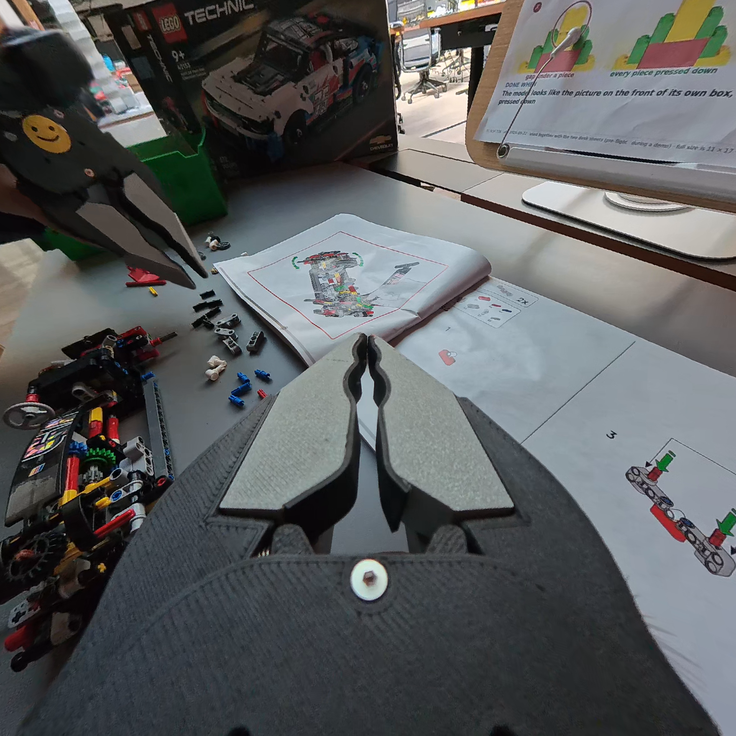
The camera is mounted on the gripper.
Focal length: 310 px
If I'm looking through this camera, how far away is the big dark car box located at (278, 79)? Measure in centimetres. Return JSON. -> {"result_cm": 55.8}
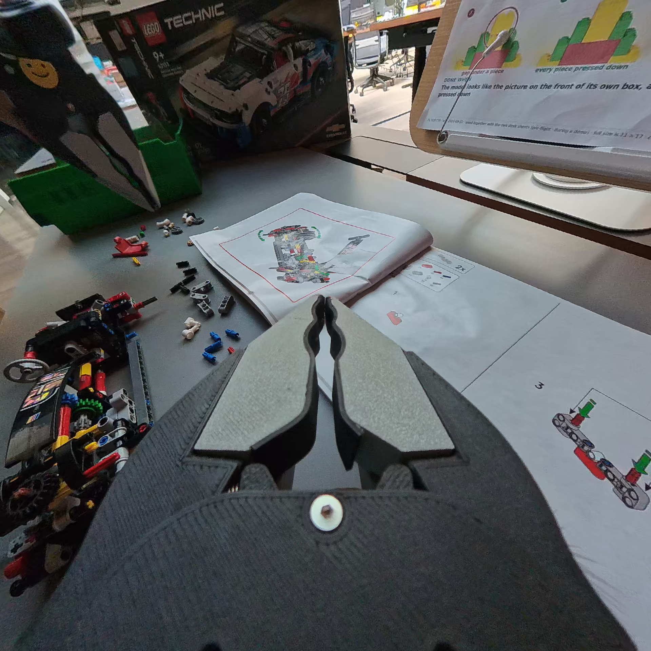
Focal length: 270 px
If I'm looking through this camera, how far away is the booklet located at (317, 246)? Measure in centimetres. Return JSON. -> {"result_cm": 32.0}
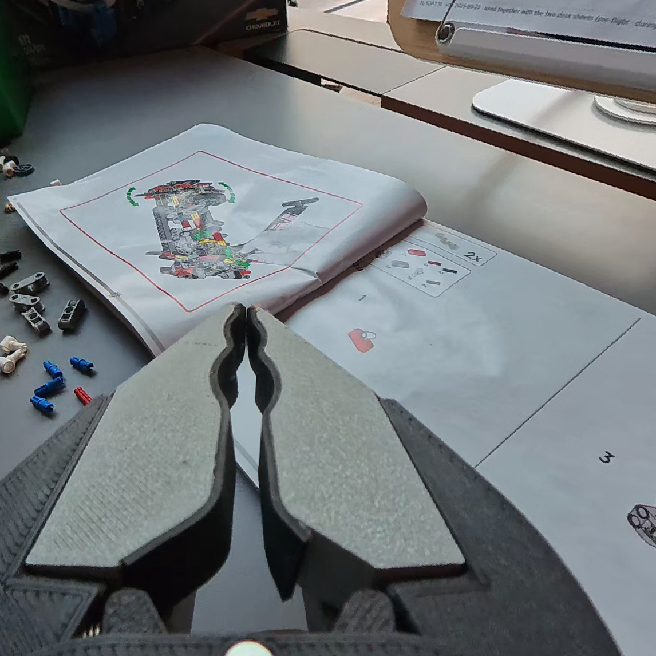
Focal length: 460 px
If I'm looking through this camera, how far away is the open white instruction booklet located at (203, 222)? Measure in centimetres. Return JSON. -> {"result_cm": 30.9}
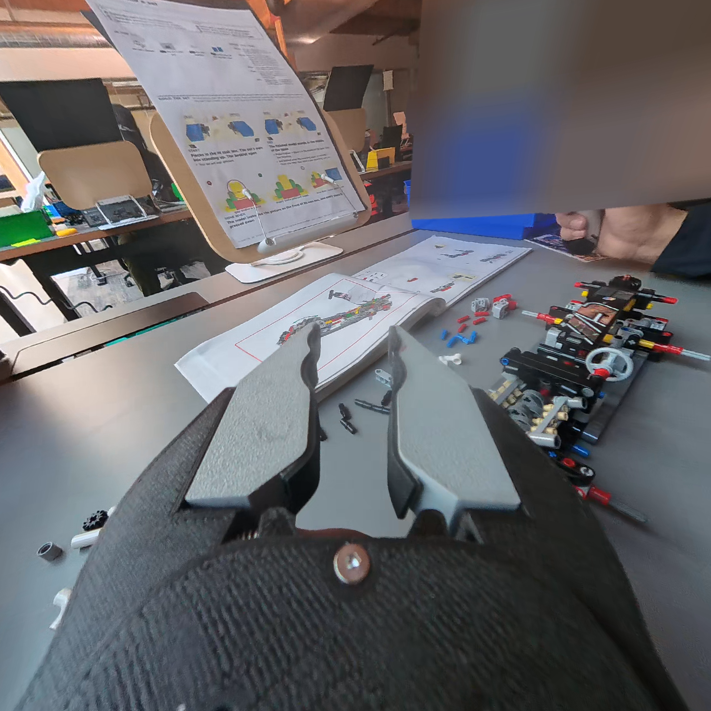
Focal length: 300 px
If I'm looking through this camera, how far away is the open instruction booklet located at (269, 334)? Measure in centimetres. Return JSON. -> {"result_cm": 36.1}
